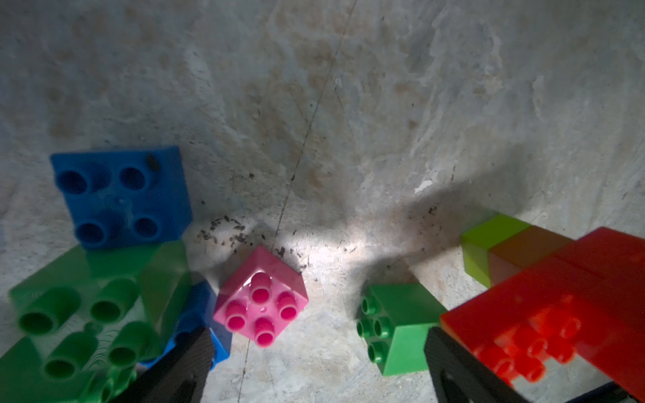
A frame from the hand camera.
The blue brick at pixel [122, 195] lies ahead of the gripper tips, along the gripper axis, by 0.01 meters.
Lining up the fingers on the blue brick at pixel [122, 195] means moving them 0.07 meters to the left and 0.06 meters up.
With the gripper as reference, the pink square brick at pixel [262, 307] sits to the left.
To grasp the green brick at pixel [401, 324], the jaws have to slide right.
